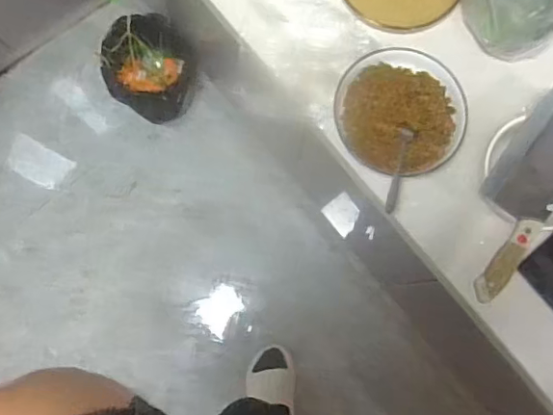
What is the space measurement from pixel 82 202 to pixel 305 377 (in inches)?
34.08

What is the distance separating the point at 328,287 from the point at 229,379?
0.40 metres

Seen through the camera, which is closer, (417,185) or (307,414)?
(417,185)

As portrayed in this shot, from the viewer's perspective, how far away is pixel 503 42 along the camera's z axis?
79.6cm

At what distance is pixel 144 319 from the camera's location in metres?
1.61

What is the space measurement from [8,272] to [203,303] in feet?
2.02

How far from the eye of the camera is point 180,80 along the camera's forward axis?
5.037 feet

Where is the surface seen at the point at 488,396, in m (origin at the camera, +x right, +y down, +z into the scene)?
(0.592, 0.527, 1.495)

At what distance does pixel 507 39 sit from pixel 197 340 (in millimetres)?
1180

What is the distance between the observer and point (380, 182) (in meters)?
0.77

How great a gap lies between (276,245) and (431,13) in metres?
0.90

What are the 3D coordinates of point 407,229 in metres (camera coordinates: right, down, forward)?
(0.191, 0.033, 0.787)

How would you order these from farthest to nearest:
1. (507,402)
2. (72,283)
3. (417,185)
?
(72,283), (507,402), (417,185)

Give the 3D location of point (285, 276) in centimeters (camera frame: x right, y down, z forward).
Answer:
(2.9, 21.3, 164.2)

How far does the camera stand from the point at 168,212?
1.65m

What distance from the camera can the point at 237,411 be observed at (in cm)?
106.9

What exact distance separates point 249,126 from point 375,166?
975mm

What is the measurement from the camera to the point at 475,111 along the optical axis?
87.0 cm

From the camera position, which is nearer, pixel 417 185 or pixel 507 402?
pixel 417 185

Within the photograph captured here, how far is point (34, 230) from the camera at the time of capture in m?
1.70

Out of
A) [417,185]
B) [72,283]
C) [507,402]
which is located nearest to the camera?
[417,185]

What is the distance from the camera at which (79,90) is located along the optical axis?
72.26 inches

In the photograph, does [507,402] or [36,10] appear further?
[36,10]
